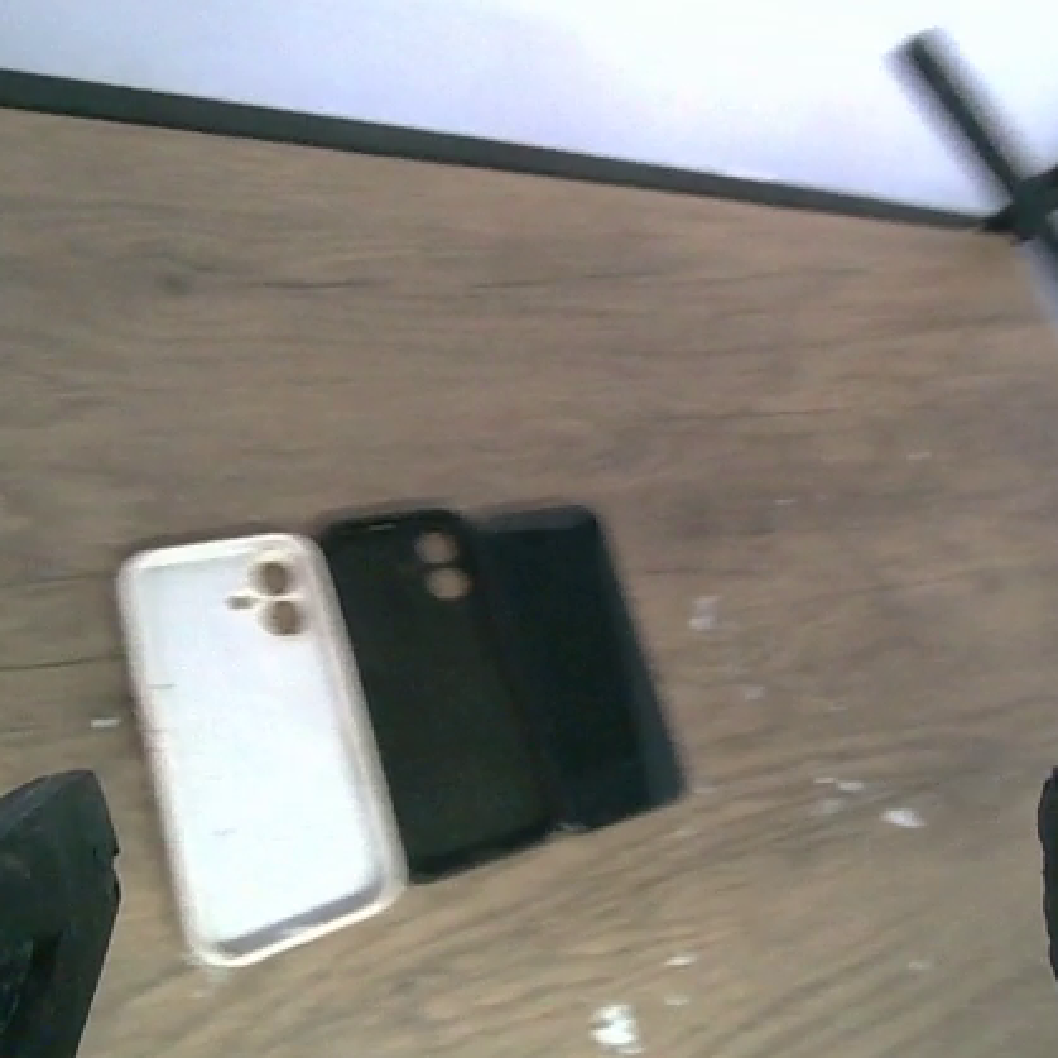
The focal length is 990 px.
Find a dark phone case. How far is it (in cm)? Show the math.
Position in the image: (559, 597)
Opposite edges: (529, 509), (628, 814)
Apparent span = √((628 - 529)² + (814 - 509)²) = 321 px
Actual span ≈ 14.6 cm
Distance from the camera = focal length × actual span / apparent span = 990 × 14.6 / 321 = 45.0 cm
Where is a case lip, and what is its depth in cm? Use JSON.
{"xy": [205, 953], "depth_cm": 33.5}
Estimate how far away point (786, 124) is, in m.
0.705
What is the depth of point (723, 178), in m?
0.732
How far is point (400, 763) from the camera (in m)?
0.394
